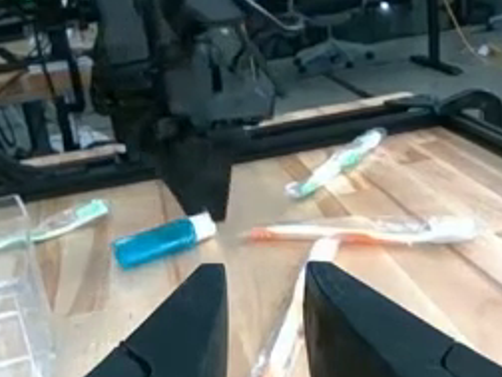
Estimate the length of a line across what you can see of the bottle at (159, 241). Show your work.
Physical span ≈ 9.8 cm
Opposite edges: (114, 257), (215, 223)
Apparent span = √((215 - 114)² + (257 - 223)²) = 107 px
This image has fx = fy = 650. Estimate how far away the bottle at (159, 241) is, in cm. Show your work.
Depth = focal length · physical span / apparent span = 650 · 9.8 / 107 = 59.5 cm
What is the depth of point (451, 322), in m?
0.411
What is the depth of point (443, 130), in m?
0.773
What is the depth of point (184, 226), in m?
0.578
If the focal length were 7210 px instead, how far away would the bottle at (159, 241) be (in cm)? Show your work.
Depth = focal length · physical span / apparent span = 7210 · 9.8 / 107 = 660.4 cm
